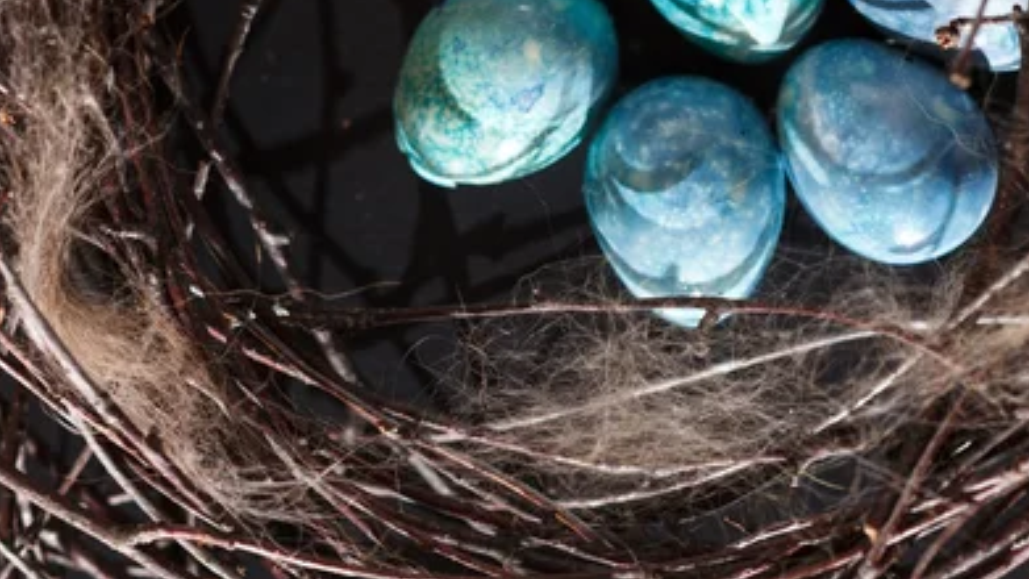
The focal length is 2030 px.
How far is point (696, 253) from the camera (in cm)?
45.2
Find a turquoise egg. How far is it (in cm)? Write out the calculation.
Pixel: (685, 193)
Edges: (672, 80), (701, 319)
Span in pixels = √((701 − 672)² + (319 − 80)²) = 241 px
True span ≈ 5.4 cm
Distance = focal length × true span / span in pixels = 2030 × 5.4 / 241 = 45.5 cm
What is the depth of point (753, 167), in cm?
45.5
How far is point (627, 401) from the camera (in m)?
0.459
